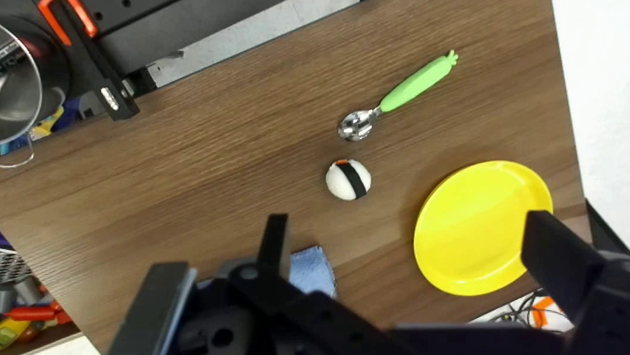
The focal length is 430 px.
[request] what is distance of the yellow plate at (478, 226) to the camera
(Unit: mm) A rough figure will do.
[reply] 531
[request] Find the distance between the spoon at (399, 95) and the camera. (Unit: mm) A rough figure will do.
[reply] 450
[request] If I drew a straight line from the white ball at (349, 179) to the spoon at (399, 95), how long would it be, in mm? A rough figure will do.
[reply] 102
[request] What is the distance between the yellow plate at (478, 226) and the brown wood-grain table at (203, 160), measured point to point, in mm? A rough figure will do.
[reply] 337
